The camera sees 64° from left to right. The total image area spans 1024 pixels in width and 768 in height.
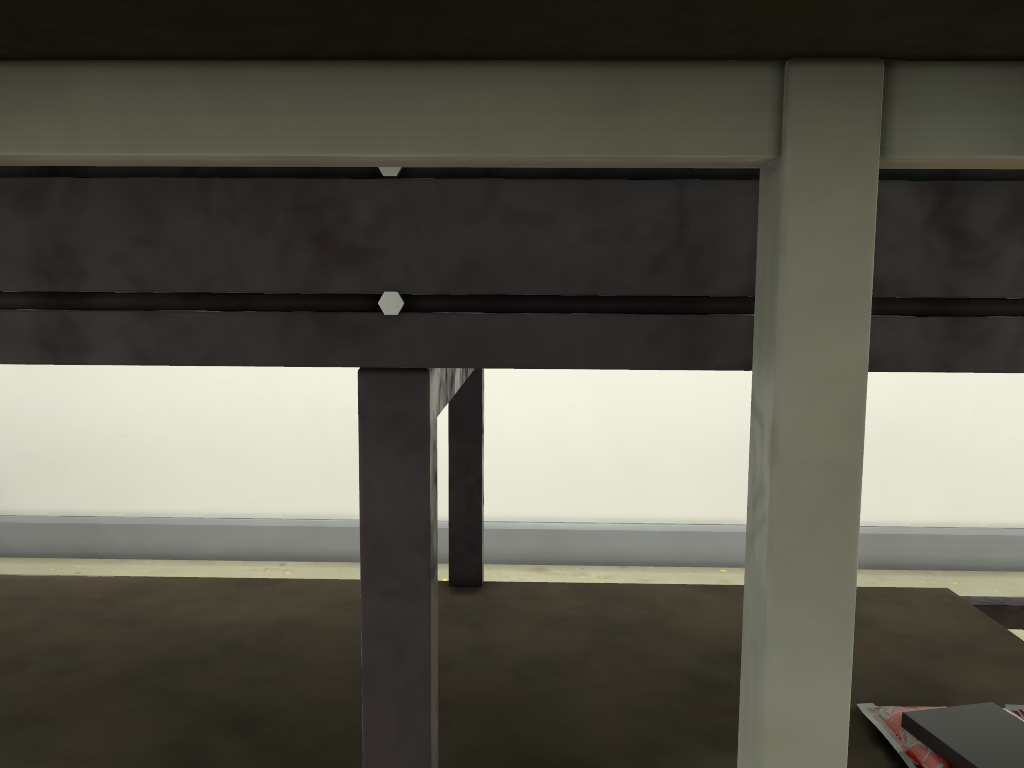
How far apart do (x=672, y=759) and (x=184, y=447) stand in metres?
1.582

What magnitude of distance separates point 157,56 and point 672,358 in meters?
0.283

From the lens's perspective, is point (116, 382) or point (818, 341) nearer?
point (818, 341)

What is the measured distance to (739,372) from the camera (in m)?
1.867

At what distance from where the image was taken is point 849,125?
13.29 inches

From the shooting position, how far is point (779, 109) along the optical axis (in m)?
0.342

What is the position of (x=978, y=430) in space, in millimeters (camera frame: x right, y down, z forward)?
(1067, 106, 1868)

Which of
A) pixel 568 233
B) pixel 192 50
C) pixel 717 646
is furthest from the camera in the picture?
pixel 717 646

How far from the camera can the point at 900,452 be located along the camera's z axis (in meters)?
1.878

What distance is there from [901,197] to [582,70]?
19.7 cm

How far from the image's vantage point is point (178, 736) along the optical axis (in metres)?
0.639

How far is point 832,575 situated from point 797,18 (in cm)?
22.8

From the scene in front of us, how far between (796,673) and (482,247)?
25.7cm

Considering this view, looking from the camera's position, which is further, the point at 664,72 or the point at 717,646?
the point at 717,646

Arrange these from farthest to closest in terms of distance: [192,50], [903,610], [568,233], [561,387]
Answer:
[561,387]
[903,610]
[568,233]
[192,50]

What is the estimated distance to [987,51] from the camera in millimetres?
327

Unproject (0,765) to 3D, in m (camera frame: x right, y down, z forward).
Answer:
(-0.375, 0.279, 0.598)

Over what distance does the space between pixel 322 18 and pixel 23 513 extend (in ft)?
6.642

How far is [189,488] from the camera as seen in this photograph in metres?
1.925

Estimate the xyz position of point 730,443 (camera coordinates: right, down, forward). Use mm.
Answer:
(504, 137, 1884)

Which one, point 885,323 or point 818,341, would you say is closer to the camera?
point 818,341

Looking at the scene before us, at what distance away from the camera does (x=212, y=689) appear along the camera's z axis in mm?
715

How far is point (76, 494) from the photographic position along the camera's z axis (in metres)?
1.932
